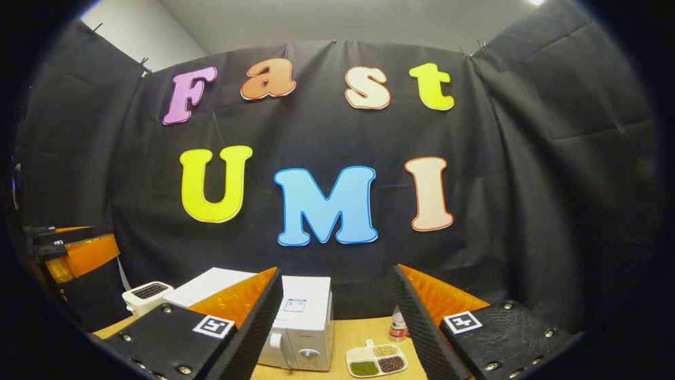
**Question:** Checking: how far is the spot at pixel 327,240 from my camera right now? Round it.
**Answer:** About 0.71 m

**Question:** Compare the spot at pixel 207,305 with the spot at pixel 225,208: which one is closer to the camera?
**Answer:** The spot at pixel 207,305

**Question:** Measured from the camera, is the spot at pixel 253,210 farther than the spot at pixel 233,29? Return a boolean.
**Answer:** False

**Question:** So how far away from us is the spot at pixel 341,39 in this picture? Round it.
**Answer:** About 0.77 m

